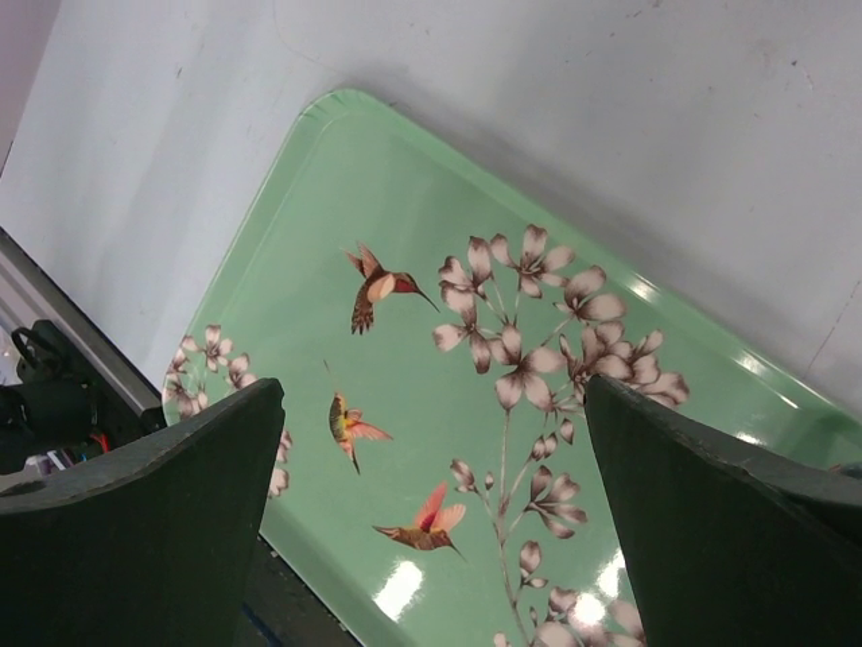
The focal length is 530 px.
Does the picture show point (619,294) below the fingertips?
No
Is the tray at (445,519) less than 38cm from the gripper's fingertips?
Yes
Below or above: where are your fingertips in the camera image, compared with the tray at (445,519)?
Above
